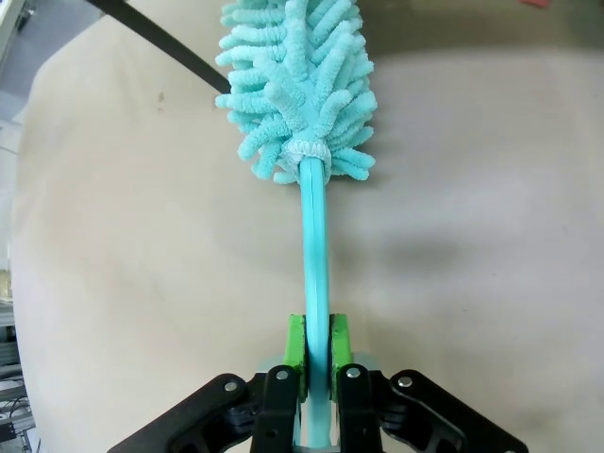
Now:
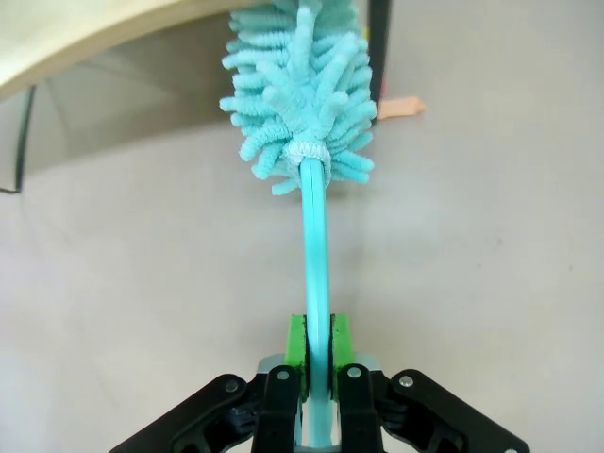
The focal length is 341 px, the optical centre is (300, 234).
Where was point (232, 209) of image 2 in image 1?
out of view
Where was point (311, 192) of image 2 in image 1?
moved
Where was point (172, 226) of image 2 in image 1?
[589, 163]
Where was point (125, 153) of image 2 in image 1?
[492, 56]
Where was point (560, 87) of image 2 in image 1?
out of view
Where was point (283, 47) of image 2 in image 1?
moved
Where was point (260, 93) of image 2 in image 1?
moved
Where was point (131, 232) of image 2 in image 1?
[530, 168]
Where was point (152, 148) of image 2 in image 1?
[534, 57]
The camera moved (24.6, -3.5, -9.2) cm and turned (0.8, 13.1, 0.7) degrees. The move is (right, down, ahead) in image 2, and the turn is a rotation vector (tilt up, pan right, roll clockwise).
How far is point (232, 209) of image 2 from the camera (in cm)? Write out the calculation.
In image 1: out of view, so can't triangulate
Depth ≈ 27.2 cm
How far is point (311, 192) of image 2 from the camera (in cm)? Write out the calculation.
In image 1: it moved, so can't triangulate
Depth ≈ 13.5 cm
